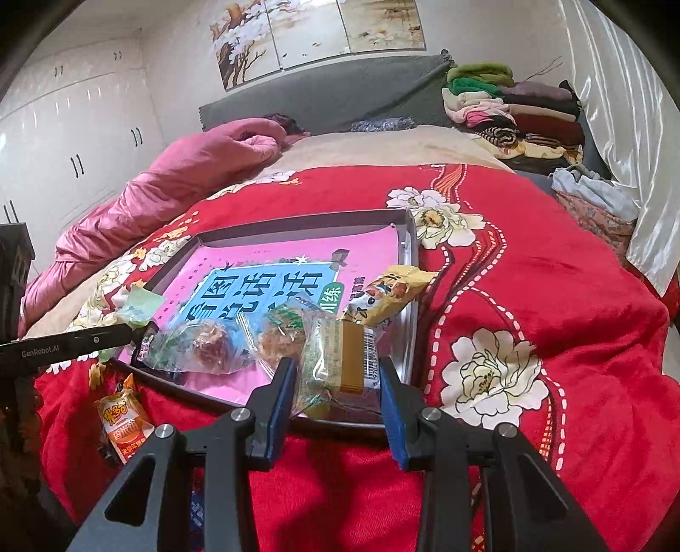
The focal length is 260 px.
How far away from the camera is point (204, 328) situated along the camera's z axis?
0.551 feet

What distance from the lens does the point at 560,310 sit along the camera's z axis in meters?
0.138

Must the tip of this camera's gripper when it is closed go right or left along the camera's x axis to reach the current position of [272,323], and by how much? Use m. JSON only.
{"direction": "left", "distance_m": 0.042}

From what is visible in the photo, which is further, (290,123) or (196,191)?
(290,123)

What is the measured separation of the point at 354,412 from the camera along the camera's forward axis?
111 mm

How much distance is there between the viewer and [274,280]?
0.254 m

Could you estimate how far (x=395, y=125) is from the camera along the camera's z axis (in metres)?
1.349

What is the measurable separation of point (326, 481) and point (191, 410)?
0.100 metres

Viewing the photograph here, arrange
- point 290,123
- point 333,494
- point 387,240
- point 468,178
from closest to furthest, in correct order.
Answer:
point 333,494, point 387,240, point 468,178, point 290,123

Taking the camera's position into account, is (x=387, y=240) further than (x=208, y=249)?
No

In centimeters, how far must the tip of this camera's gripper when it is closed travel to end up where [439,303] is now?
8.9

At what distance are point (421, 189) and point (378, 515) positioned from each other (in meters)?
0.433

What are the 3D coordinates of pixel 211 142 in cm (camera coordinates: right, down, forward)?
(-40.6, -50.0, 66.3)

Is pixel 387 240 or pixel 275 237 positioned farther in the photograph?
pixel 275 237

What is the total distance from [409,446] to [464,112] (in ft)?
5.500

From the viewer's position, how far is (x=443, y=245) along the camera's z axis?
24.2cm

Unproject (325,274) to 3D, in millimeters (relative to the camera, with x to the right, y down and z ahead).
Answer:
(-11, -22, 246)

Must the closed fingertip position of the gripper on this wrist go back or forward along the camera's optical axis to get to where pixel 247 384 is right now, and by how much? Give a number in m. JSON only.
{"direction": "forward", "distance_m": 0.038}

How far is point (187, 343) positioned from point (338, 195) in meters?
0.346

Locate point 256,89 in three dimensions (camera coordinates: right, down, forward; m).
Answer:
(-0.678, -1.742, 1.598)

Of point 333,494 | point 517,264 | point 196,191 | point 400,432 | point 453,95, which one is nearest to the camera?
point 400,432

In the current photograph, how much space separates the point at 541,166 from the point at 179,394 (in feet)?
5.539

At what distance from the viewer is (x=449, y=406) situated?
5.56 inches

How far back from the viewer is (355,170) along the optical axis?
1.753 ft

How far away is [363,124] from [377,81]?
0.431 m

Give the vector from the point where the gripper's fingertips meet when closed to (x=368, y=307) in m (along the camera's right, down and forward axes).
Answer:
(0.016, -0.030, 0.018)

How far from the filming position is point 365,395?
0.338 ft
